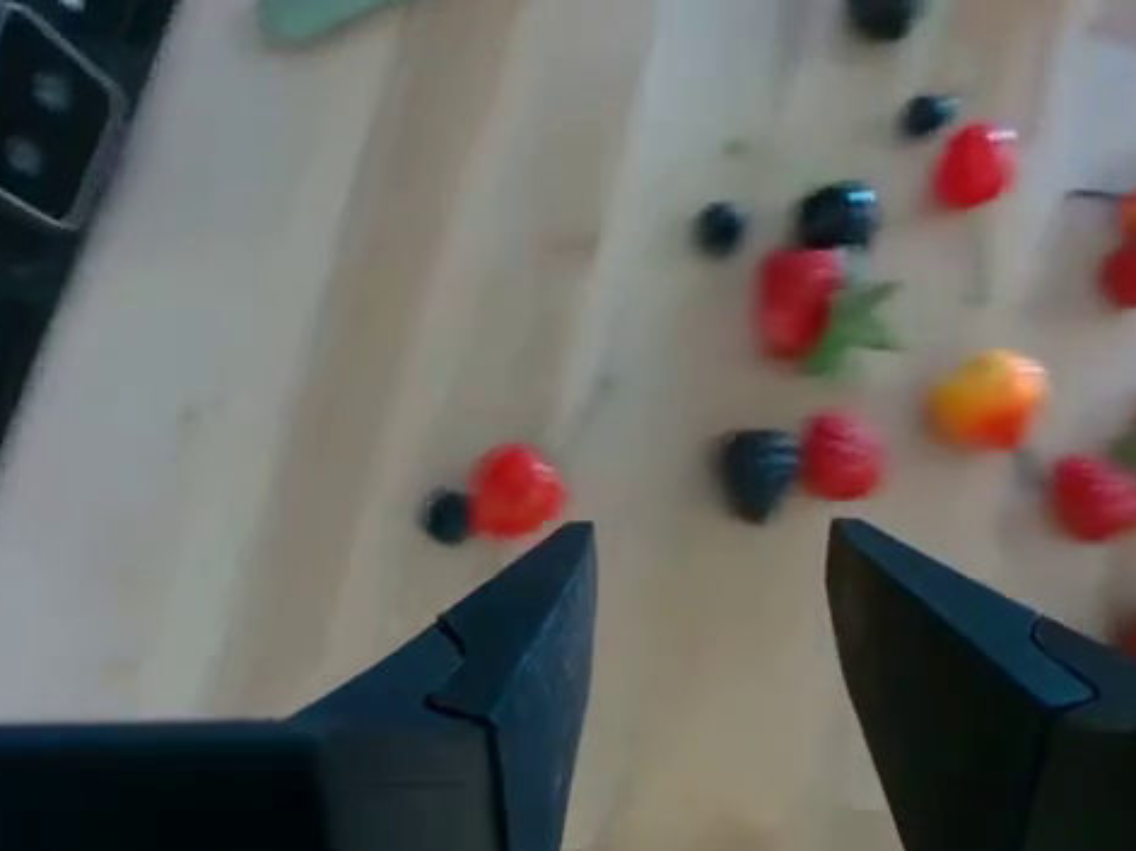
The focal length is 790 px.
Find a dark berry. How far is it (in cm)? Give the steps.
Position in the image: (758, 456)
Edges: (757, 430), (757, 521)
Apparent size = 521 − 430 = 91 px
True size ≈ 2.5 cm
Depth = focal length × true size ÷ apparent size = 790 × 2.5 ÷ 91 = 21.7 cm
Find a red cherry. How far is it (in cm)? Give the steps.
Position in the image: (978, 165)
Edges: (975, 124), (975, 206)
Apparent size = 206 − 124 = 82 px
True size ≈ 2.4 cm
Depth = focal length × true size ÷ apparent size = 790 × 2.4 ÷ 82 = 23.1 cm
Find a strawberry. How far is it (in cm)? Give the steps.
Position in the image: (842, 444)
Edges: (842, 413), (842, 500)
Apparent size = 500 − 413 = 87 px
True size ≈ 2.5 cm
Depth = focal length × true size ÷ apparent size = 790 × 2.5 ÷ 87 = 22.7 cm
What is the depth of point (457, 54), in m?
0.243
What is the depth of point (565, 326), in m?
0.234
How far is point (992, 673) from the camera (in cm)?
6.5
